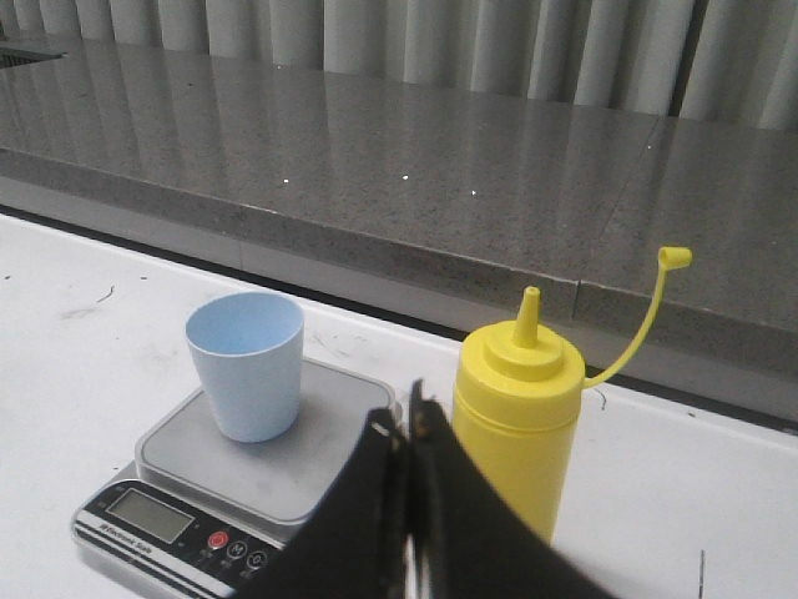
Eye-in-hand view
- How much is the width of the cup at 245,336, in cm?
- 6.6 cm
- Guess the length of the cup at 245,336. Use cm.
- 10.1 cm
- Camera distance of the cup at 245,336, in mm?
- 430 mm
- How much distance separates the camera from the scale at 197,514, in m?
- 0.389 m
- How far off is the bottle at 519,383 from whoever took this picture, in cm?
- 29.4 cm
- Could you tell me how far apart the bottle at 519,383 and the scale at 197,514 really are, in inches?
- 9.0 in
